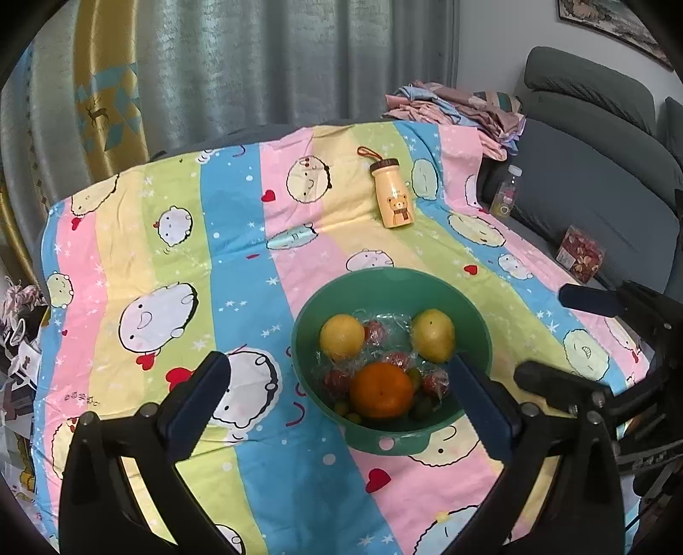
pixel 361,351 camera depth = 30.1 cm
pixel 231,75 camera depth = 59.7 cm
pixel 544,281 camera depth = 43.2 cm
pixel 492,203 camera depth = 64.9 cm
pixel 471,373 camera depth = 8.8 cm
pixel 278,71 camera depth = 67.3 cm
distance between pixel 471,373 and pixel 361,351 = 22.0 cm
